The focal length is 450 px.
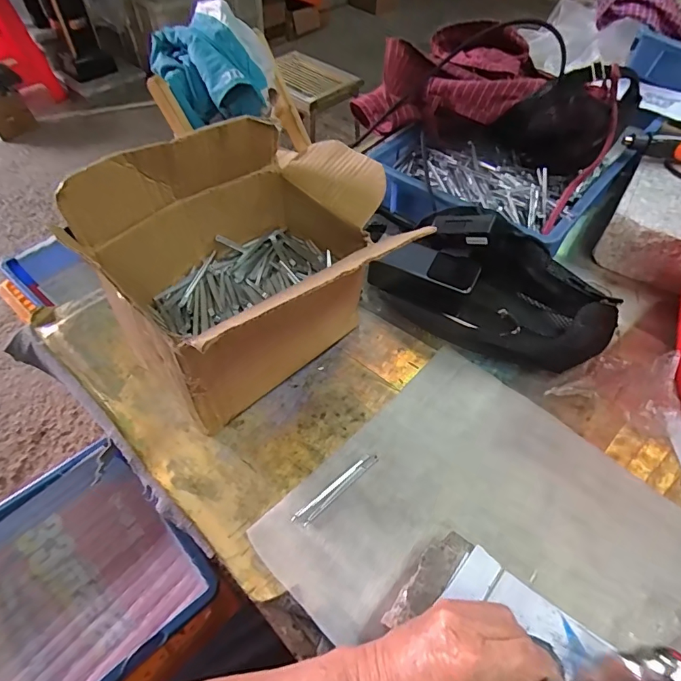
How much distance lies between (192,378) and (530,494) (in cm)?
32.7

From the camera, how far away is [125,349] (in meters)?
0.51

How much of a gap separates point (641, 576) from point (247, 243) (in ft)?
1.63

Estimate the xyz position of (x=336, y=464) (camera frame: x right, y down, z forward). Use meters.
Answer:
(-0.004, 0.120, 0.438)

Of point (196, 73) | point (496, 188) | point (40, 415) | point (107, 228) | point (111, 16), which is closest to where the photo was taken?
point (107, 228)

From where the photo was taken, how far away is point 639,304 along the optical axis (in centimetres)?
57.1

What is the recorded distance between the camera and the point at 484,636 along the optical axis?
25.3 cm

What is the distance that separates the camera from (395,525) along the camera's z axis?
1.332 feet

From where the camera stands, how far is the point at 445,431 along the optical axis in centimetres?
45.9

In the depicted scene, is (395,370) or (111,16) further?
(111,16)

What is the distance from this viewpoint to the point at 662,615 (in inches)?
14.10

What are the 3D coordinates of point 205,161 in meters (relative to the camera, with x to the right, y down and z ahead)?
(-0.126, -0.167, 0.422)

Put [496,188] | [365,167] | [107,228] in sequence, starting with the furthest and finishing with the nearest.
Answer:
[496,188] → [365,167] → [107,228]

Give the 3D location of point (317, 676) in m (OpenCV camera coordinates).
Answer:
(-0.013, 0.197, 0.265)

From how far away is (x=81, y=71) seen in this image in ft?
4.93

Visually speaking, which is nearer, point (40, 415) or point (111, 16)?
point (40, 415)

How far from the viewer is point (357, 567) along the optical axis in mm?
384

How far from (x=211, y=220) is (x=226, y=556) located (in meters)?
0.33

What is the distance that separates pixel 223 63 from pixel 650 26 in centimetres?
72.6

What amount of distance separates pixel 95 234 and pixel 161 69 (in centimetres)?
70.2

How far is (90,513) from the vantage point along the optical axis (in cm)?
65.5

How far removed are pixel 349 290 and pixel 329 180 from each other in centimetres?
11.1

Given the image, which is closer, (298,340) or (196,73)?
(298,340)
